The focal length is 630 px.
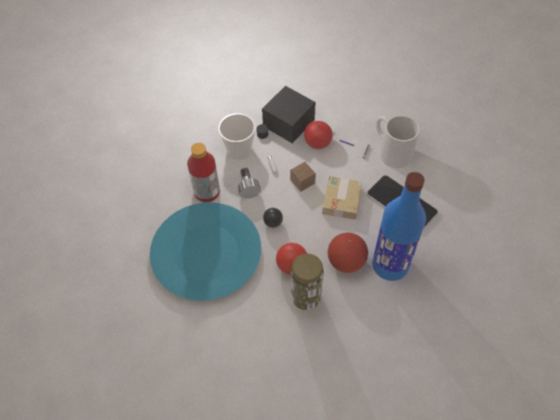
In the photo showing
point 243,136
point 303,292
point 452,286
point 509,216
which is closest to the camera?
point 303,292

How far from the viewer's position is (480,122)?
1472mm

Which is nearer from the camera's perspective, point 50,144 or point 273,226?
point 273,226

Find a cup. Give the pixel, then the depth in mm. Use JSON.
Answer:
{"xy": [237, 131], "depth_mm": 1431}

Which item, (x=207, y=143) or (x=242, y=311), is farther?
(x=207, y=143)

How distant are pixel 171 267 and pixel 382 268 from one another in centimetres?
42.3

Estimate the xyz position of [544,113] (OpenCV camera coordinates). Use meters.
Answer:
(0.627, -0.229, 1.485)

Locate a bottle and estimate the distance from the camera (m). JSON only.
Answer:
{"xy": [203, 173], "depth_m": 1.275}

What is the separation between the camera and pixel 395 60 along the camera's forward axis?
5.199 feet

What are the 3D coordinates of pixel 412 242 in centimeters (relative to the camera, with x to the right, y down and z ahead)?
(23.9, 5.9, 113.3)

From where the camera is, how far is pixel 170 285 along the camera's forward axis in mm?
1244

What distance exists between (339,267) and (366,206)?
0.616 feet

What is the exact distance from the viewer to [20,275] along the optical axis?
127.8cm

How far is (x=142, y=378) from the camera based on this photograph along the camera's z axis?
3.805 ft

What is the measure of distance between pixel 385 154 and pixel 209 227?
419 millimetres

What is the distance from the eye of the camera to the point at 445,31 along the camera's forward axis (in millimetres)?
1639

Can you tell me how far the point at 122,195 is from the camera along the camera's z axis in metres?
1.378

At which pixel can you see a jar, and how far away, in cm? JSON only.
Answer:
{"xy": [306, 281], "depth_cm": 111.9}

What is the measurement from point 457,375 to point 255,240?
46.9 cm

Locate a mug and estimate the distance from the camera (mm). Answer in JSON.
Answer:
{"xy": [393, 147], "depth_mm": 1350}

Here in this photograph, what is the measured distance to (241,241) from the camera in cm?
130.4
